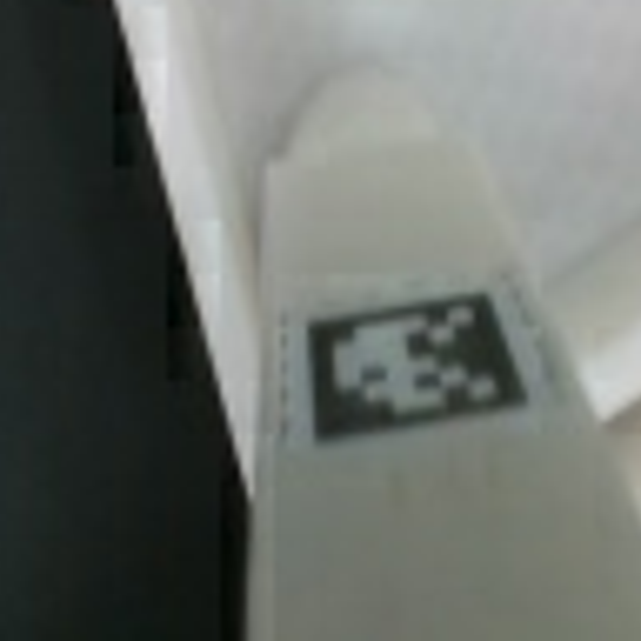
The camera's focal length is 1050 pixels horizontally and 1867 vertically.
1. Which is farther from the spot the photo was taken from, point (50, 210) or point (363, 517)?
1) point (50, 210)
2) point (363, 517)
1
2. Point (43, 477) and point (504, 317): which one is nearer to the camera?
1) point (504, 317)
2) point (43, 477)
1
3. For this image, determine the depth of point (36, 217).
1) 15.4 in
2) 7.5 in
2
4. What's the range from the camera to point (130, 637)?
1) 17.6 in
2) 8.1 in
2
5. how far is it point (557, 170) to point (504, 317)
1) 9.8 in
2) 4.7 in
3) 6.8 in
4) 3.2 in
4
